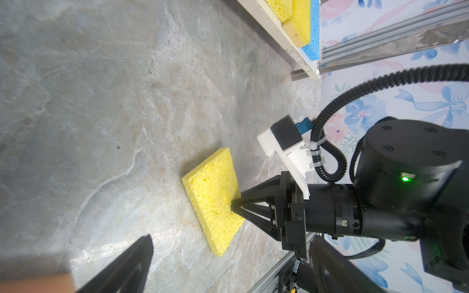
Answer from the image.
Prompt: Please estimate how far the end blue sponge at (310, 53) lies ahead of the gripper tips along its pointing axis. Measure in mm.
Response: 307 millimeters

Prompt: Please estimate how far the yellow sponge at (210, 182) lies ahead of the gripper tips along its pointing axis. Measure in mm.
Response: 108 millimeters

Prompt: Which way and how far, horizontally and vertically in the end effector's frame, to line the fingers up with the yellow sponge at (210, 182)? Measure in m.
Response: left 0.023 meters and down 0.040 meters

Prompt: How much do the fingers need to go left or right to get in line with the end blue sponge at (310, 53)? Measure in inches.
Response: right 6.4 inches

